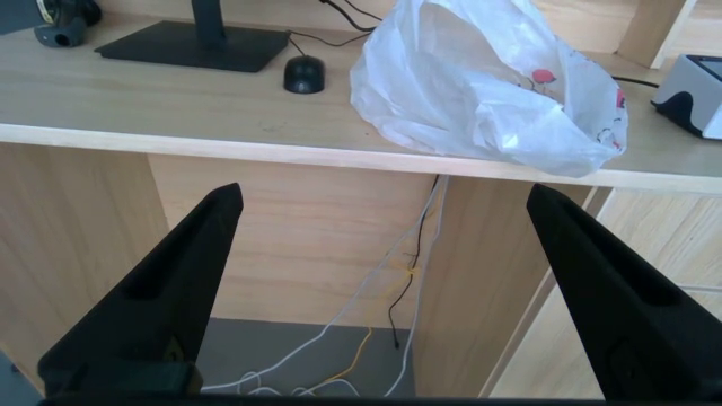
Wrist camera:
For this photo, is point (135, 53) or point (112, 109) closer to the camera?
point (112, 109)

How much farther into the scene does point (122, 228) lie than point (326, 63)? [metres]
0.277 m

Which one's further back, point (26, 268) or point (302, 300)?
point (302, 300)

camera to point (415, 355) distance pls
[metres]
1.146 m

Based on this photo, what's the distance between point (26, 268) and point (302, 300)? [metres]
0.728 m

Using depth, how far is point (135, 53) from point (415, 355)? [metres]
1.032 m

